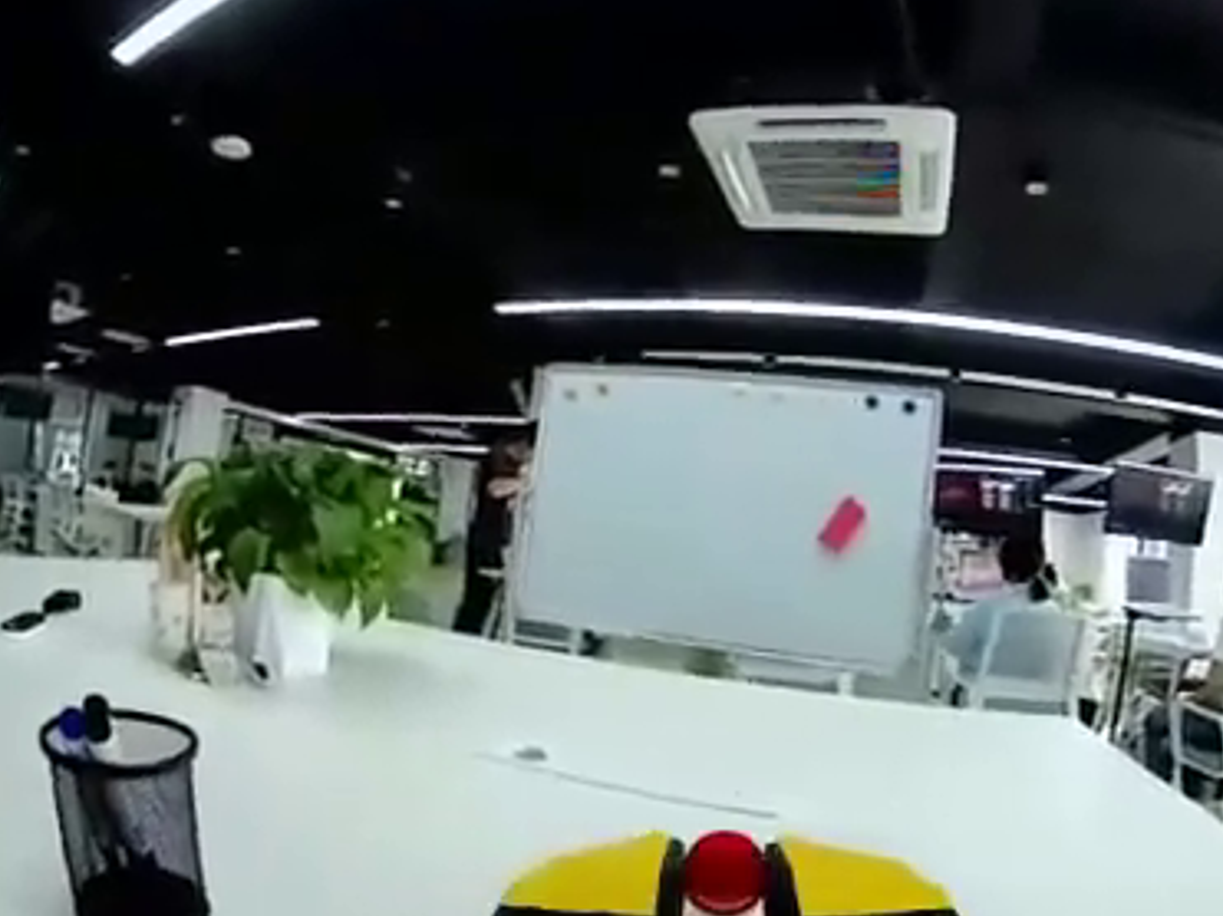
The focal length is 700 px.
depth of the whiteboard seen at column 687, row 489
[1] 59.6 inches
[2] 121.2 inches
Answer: [1] 59.6 inches
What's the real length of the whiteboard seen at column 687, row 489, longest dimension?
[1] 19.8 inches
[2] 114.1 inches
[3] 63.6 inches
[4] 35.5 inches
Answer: [4] 35.5 inches
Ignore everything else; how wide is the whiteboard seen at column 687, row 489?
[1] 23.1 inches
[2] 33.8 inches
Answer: [1] 23.1 inches
